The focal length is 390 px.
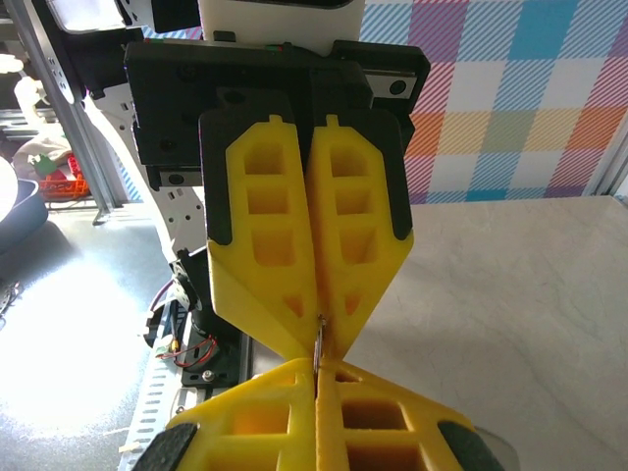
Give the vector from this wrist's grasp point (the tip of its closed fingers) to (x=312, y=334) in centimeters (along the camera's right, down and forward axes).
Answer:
(-0.1, -1.2, 0.0)

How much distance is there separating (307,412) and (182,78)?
0.312 ft

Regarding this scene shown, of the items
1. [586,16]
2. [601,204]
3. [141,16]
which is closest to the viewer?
[141,16]

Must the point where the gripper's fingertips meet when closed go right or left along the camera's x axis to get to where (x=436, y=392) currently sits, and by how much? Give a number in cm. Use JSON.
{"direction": "right", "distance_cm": 15.2}

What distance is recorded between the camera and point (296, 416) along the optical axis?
0.216 feet

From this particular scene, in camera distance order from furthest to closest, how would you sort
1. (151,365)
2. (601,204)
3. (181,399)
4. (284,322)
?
1. (601,204)
2. (151,365)
3. (181,399)
4. (284,322)

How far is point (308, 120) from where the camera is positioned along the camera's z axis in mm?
116

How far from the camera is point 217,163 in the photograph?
0.097m

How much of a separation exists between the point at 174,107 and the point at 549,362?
0.550 metres

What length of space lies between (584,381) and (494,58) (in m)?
0.505

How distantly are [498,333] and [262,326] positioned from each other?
52.1 cm

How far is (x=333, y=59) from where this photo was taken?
0.129 m

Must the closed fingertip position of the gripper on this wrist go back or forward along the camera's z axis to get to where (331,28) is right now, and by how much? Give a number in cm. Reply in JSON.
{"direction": "forward", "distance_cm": 3.4}

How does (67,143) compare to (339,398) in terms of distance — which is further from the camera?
(67,143)

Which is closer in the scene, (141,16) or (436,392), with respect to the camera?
(141,16)

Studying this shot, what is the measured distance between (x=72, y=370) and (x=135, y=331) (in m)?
0.087

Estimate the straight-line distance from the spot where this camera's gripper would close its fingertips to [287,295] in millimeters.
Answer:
22

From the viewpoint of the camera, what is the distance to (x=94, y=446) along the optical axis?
0.421 metres

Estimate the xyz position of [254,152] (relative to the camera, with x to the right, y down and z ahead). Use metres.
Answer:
(-0.014, -0.022, 0.101)

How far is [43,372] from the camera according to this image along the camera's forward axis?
1.608ft

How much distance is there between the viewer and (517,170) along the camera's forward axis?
0.791 m

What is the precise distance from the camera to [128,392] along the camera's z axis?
470 millimetres

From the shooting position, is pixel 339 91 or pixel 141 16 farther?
pixel 141 16

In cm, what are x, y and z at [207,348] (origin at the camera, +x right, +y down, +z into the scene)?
(-13.3, 14.6, 50.1)

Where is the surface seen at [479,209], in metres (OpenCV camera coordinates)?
(0.328, -0.053, 0.742)

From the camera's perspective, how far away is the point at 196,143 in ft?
0.430
